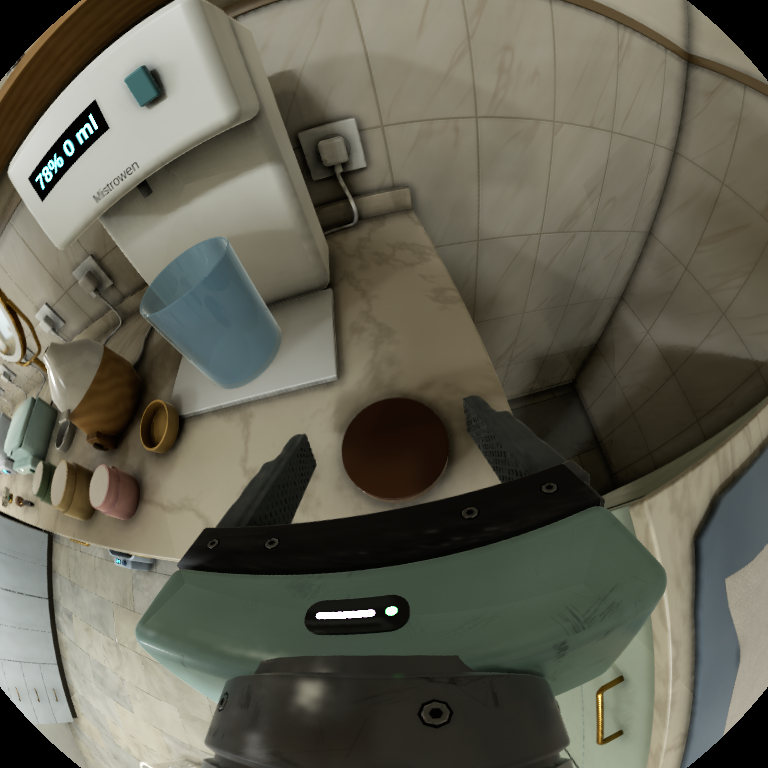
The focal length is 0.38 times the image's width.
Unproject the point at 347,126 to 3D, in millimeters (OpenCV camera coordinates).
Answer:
(-51, -359, 299)

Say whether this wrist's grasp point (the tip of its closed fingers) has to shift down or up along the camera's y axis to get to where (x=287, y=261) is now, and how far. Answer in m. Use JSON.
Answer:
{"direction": "up", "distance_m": 0.166}

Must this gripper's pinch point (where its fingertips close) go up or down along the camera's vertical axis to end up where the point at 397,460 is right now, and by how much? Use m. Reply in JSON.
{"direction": "down", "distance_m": 0.023}

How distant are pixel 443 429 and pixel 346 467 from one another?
0.076m

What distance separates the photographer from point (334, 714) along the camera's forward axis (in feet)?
0.058

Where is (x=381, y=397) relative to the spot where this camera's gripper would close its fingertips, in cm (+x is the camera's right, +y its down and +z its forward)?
(-0.4, -2.0, 7.2)

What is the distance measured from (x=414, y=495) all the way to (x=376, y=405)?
76 mm

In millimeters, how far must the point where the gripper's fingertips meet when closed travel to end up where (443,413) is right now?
71

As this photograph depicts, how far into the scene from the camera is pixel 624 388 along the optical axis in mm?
761

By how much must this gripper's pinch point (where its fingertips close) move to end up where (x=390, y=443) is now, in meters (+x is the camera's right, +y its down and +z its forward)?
(0.003, 0.012, 0.029)

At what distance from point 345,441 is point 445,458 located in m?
0.076

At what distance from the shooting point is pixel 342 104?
0.274 m

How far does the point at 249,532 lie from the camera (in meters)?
0.071

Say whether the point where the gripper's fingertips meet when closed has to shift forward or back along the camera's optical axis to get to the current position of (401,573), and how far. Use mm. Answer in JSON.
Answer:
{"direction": "back", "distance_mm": 135}

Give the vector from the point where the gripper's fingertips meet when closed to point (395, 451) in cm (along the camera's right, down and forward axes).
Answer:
(0.6, 1.7, 2.6)

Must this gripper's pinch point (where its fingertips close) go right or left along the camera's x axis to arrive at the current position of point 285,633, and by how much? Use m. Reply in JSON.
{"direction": "left", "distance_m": 0.019}

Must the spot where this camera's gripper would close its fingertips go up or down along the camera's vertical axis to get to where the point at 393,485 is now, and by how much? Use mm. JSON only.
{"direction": "down", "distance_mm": 39}

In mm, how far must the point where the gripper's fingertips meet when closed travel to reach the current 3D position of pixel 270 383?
149

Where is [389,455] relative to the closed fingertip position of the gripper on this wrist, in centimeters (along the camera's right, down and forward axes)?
(0.2, 2.0, 2.5)

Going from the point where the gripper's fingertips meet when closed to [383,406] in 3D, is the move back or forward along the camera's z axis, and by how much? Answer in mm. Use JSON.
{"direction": "forward", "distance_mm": 46}
